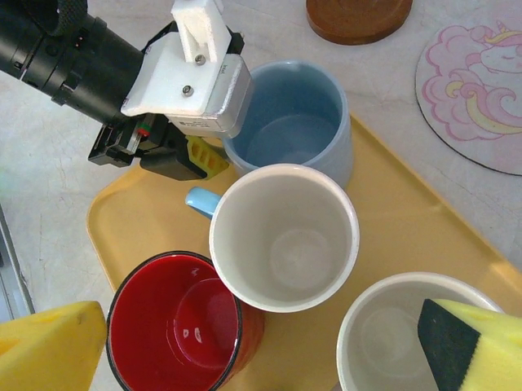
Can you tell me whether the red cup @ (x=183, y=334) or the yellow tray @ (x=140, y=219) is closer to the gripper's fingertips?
The red cup.
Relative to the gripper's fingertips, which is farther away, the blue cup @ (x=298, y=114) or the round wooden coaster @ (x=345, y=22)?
The round wooden coaster.
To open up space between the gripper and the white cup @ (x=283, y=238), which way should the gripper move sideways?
Left.
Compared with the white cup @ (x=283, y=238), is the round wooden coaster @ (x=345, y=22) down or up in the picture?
Up.
